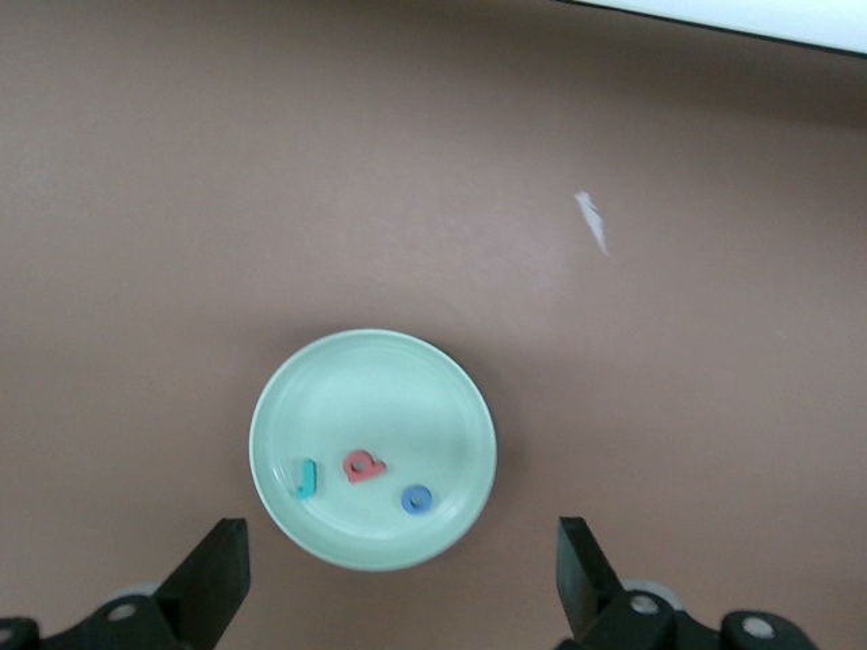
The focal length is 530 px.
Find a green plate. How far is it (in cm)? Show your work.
Position in the image: (381, 393)
Opposite edges: (249, 449), (495, 449)
Size in the image = 495 - 249 = 246 px
True size ~ 19.8 cm
Depth = focal length * true size / size in the image = 530 * 19.8 / 246 = 42.7 cm
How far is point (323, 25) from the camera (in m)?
0.42
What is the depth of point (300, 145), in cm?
42.6
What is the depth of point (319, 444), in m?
0.44
